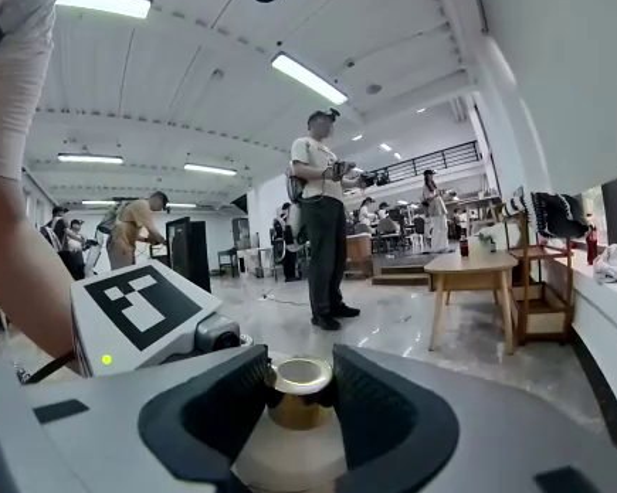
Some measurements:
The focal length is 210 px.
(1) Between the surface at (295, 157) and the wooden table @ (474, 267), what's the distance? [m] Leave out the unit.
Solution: 1.37
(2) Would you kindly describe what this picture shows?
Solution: A gripper with dark jaws is around a round gold-coloured object, while several people stand and work in a bright room with tables and ceiling lights.
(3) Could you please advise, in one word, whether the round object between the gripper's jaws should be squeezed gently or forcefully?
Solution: Gently
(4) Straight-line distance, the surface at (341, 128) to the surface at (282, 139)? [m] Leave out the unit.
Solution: 1.19
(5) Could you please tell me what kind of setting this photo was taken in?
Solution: A large indoor room
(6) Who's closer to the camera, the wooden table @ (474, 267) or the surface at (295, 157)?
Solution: wooden table @ (474, 267)
